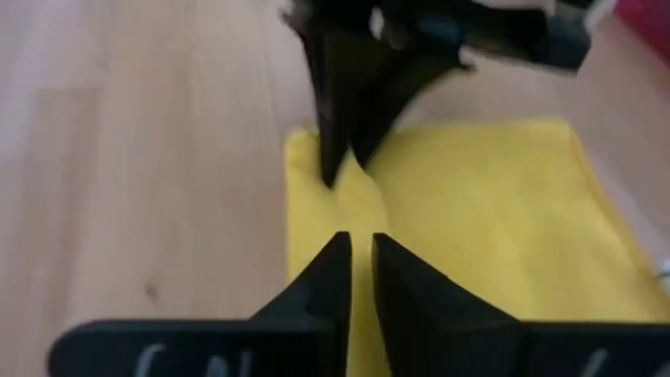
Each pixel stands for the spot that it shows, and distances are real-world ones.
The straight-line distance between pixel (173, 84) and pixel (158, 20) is 2.6 inches.
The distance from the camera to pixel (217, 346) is 1.4 inches.
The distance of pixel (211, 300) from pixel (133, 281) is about 1.4 inches.
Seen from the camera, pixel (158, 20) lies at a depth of 9.3 inches.
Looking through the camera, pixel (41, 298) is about 5.4 inches away.
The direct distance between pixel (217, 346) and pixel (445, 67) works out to 5.4 inches.
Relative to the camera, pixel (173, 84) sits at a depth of 8.1 inches.
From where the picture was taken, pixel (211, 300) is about 5.7 inches away.
